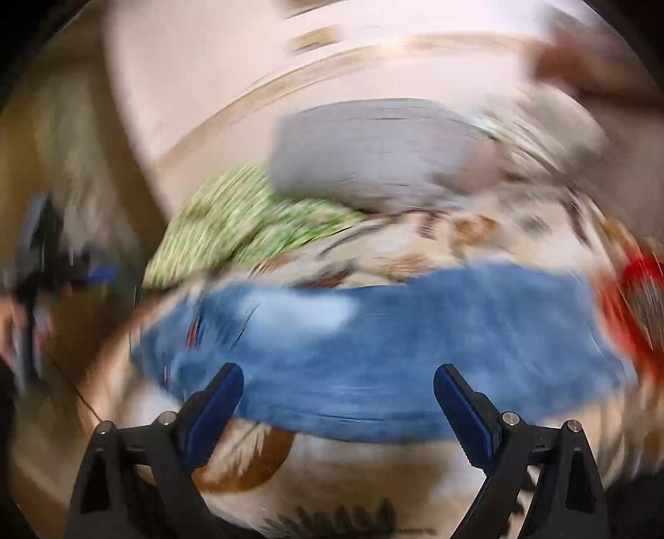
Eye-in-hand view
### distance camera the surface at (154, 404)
0.286 meters

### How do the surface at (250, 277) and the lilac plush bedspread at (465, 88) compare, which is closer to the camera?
not in frame

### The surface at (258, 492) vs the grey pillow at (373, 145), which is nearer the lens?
the surface at (258, 492)

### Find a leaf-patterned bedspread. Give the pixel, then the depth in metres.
(257, 456), 0.206 meters

